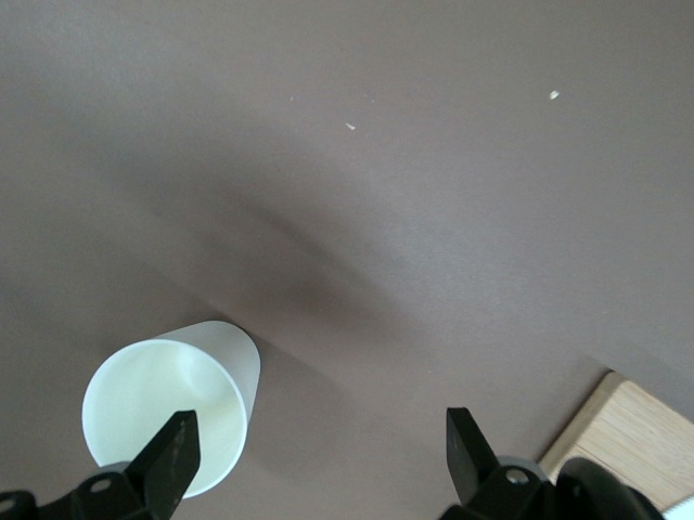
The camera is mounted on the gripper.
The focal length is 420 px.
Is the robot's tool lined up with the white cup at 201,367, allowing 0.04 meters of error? no
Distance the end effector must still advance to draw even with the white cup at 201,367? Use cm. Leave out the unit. 9.9
